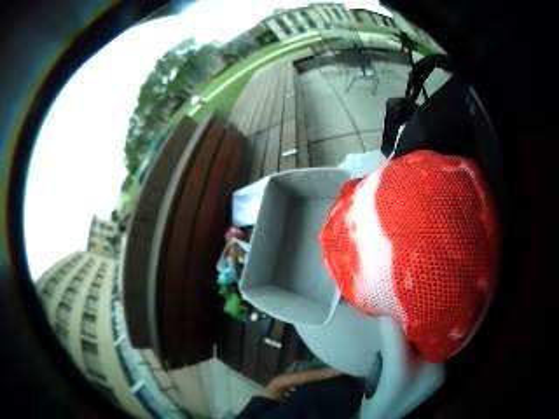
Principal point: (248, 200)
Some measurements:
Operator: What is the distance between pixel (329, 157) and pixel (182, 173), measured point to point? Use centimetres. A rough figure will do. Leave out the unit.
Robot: 133
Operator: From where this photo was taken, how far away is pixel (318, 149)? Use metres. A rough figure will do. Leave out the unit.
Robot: 1.26
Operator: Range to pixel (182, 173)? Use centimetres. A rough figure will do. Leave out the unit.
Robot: 102
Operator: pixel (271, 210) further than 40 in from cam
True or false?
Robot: False
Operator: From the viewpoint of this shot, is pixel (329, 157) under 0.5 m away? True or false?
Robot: False
